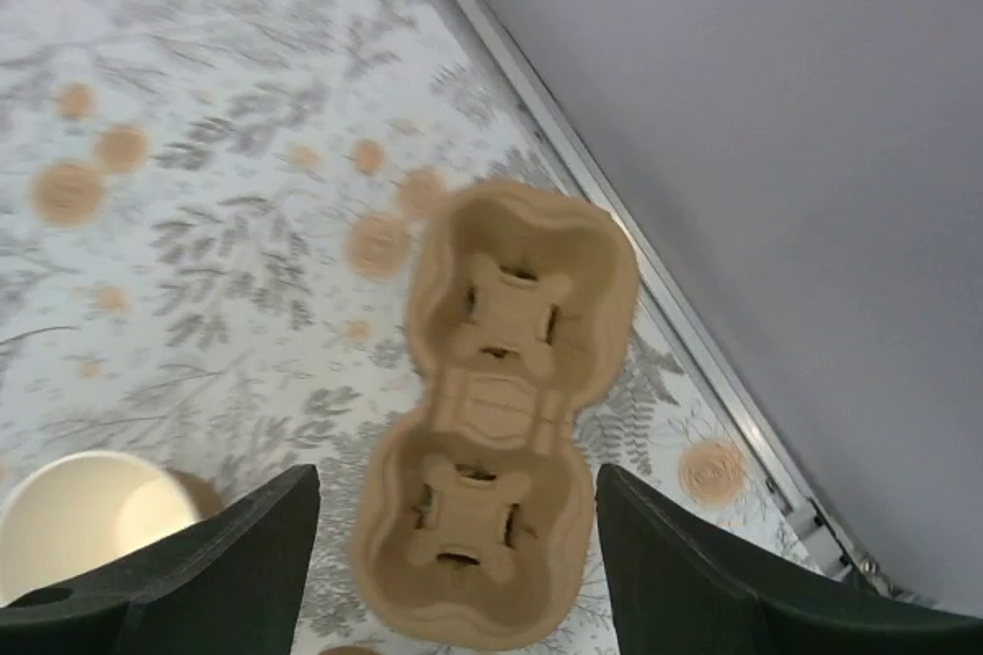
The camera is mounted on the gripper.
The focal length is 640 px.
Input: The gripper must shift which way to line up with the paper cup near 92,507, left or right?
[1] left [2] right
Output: [1]
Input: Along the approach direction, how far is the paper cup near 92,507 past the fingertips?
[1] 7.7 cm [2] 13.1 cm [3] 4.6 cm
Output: [1]
